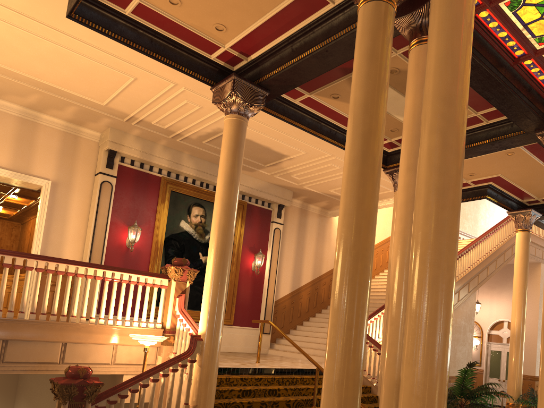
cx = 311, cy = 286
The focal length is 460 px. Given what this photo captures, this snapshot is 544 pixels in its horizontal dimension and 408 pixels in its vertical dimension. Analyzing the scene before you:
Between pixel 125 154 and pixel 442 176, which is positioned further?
pixel 125 154

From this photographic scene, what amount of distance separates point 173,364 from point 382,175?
7510mm

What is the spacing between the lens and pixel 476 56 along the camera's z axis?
232 inches

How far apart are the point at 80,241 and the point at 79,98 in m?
3.03

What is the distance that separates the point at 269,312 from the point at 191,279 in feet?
18.7

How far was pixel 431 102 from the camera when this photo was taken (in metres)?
3.57

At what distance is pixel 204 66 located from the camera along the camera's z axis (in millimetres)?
6996

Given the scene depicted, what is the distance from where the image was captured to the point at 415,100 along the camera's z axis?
4.76 m

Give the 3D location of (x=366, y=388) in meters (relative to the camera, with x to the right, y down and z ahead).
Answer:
(1.24, 2.14, 9.67)

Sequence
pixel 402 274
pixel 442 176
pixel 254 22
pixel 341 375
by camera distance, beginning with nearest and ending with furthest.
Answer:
pixel 442 176 < pixel 341 375 < pixel 402 274 < pixel 254 22

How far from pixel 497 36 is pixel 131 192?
27.0 ft

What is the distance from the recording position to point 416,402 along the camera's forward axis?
3300mm

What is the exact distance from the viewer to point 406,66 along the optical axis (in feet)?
22.0

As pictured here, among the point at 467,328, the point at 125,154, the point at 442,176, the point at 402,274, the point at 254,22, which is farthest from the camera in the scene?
the point at 467,328

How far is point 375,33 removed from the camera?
13.8ft

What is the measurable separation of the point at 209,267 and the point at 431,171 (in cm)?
407

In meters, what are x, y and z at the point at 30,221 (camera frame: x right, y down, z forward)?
(-8.02, -1.85, 13.26)

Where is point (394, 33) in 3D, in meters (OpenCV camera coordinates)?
(0.99, -3.03, 5.53)

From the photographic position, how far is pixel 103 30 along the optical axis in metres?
6.05

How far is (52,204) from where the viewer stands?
9.89 m

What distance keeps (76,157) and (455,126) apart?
933 centimetres

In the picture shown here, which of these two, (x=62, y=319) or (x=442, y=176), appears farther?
(x=62, y=319)
